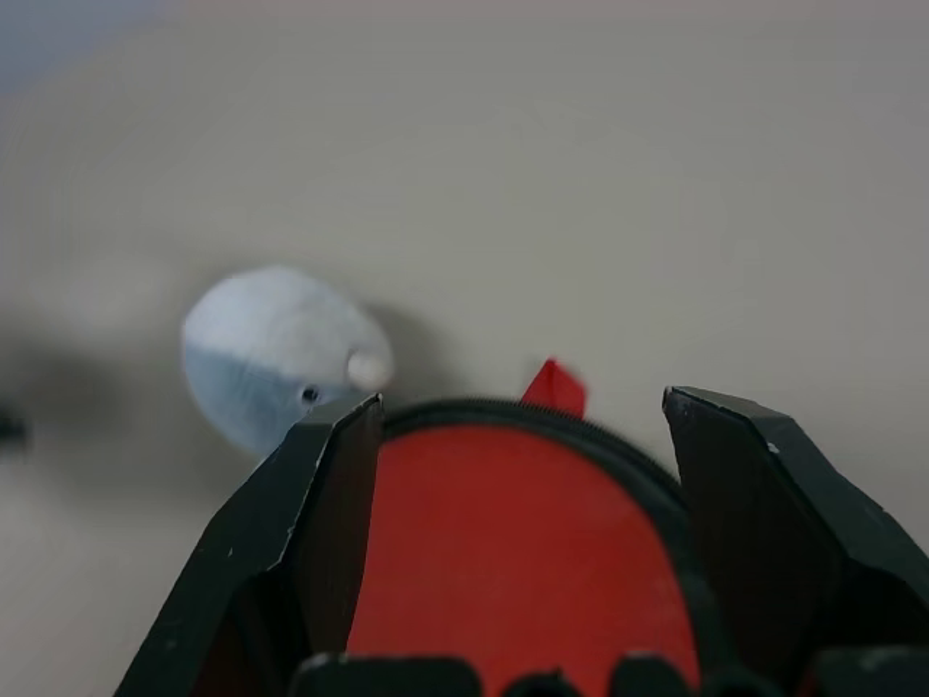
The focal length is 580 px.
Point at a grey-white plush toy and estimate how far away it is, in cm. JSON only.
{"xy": [276, 344], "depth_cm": 20.5}
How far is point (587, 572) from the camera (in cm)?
18.2
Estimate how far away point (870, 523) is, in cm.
6.2
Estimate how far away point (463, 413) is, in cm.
21.8
